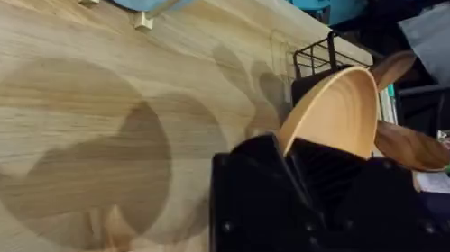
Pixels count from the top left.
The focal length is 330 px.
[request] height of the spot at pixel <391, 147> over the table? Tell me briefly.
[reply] It's 177 mm up.
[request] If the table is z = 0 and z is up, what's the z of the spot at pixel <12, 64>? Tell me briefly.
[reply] Its height is 0 mm.
